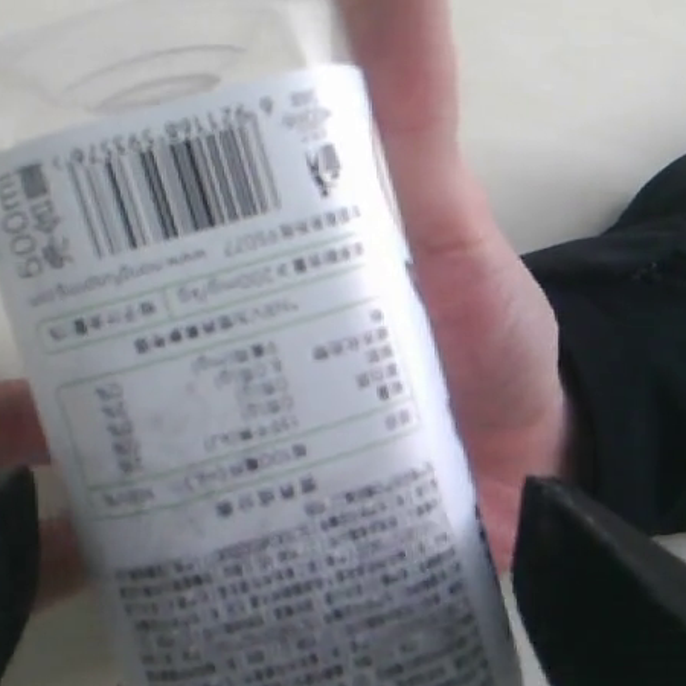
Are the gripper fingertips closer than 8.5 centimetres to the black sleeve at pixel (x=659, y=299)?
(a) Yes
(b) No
b

